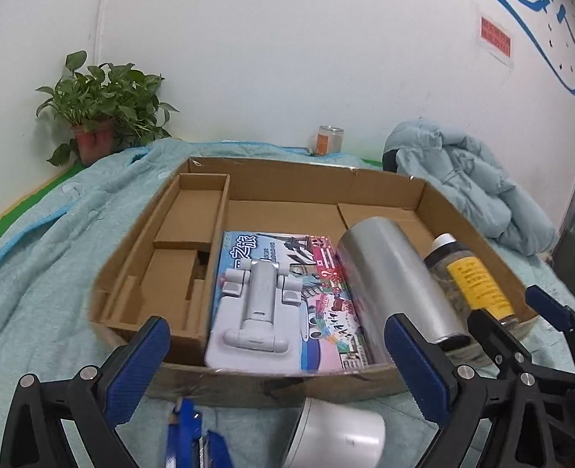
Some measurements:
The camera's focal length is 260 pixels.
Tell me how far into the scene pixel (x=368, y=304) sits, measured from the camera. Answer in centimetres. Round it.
21

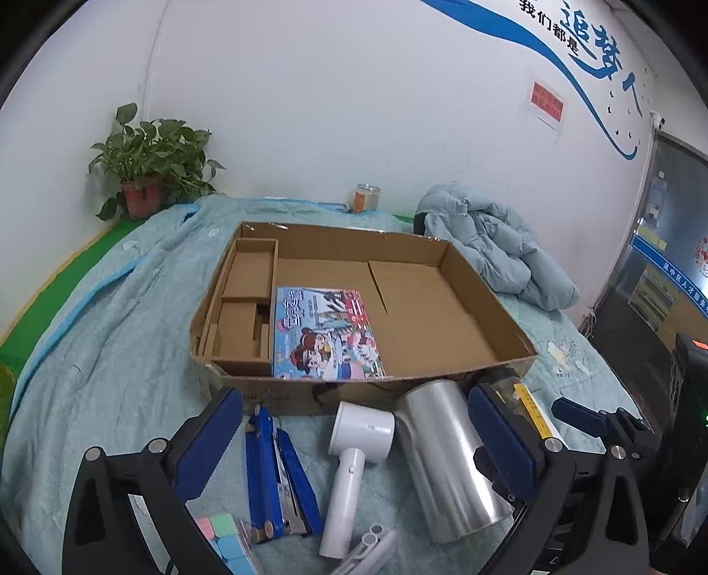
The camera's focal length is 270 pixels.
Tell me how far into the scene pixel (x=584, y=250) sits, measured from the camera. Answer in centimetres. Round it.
133

